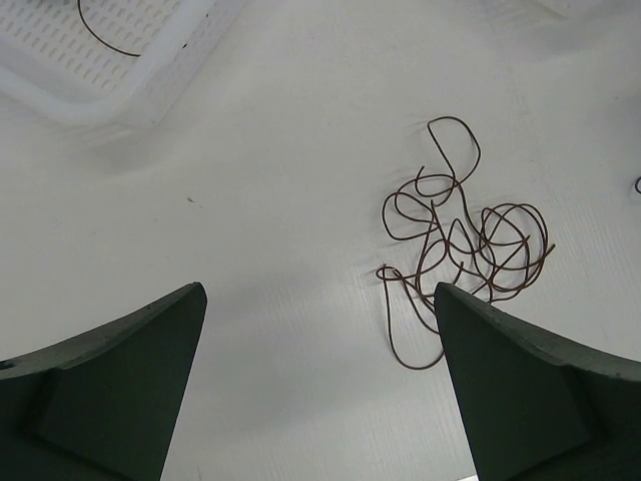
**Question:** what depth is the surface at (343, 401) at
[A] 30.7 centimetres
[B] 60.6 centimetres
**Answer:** [A]

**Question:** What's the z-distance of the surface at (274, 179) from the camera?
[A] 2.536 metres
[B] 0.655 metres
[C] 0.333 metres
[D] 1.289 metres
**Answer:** [C]

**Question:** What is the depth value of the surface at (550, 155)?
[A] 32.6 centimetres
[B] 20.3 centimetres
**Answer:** [A]

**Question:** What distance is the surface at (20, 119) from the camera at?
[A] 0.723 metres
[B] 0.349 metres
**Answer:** [B]

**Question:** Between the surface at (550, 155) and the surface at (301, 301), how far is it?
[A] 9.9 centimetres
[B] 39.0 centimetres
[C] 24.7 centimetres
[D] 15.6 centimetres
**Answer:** [C]

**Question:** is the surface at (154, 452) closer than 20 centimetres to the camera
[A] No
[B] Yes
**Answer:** [B]

